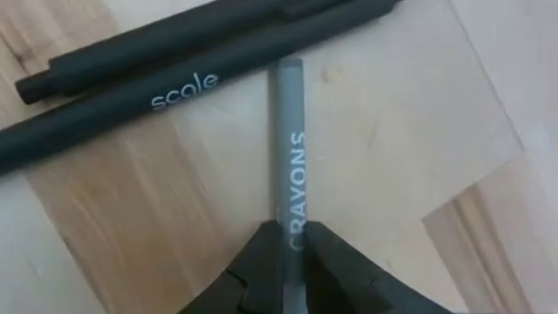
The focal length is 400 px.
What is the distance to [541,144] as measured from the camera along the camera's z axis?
0.131 m

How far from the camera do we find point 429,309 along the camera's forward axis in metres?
0.063

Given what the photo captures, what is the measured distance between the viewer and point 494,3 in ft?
0.425

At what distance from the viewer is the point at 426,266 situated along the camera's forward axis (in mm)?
118

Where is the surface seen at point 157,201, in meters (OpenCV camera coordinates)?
(-0.031, 0.011, 0.099)

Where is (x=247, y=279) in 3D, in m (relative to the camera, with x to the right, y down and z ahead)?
(-0.006, 0.022, 0.071)

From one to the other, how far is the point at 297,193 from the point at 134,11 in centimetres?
6.2

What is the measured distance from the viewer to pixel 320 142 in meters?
0.111

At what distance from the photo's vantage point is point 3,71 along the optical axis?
0.297ft

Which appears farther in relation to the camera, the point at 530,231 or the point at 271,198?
the point at 530,231

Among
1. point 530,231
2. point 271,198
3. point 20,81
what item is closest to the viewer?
point 20,81

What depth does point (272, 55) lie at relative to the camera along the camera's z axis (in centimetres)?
10.2

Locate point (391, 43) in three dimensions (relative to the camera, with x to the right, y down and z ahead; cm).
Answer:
(3.2, -3.3, 11.9)

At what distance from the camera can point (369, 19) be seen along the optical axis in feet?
0.362

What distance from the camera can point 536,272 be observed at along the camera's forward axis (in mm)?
128

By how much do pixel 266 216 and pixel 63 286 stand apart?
0.174 feet

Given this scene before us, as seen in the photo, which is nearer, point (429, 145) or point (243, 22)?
point (243, 22)

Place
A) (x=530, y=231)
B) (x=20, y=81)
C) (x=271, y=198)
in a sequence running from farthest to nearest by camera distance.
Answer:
1. (x=530, y=231)
2. (x=271, y=198)
3. (x=20, y=81)

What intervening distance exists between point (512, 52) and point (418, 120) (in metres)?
0.040

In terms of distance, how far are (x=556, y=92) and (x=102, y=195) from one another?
14.1cm

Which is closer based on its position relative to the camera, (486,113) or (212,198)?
(212,198)

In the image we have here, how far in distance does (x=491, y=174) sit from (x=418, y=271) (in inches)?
1.48
